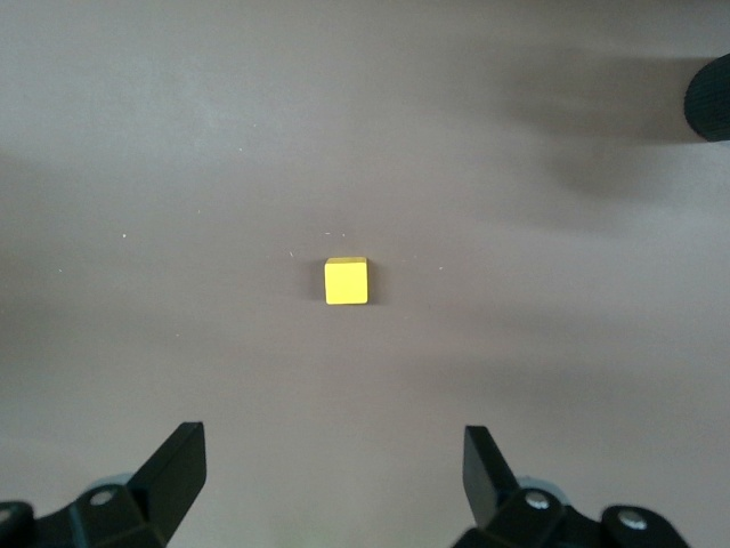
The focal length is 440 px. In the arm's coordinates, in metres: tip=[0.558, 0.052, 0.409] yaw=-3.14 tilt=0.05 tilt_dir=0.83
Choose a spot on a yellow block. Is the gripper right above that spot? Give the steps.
Yellow block: at (346, 273)
Spot straight below the gripper: (366, 279)
Gap right in the picture ≈ -0.024 m
Gap up in the picture ≈ 0.007 m
Picture right, in the arm's axes = (cos(yaw), sin(yaw)) = (cos(-3.14), sin(-3.14)) = (-1.000, -0.002)
Picture up, in the arm's axes = (-sin(yaw), cos(yaw)) = (0.002, -1.000)
Move = gap right · picture right + gap up · picture up = -0.024 · (-1.000, -0.002) + 0.007 · (0.002, -1.000) = (0.024, -0.007) m
Target = tip + move = (0.558, 0.052) + (0.024, -0.007) = (0.582, 0.045) m
Length of the move = √(0.024² + (-0.007)²) = 0.025 m
Lined up (within 0.02 m)? 0.025 ≥ 0.02, so no
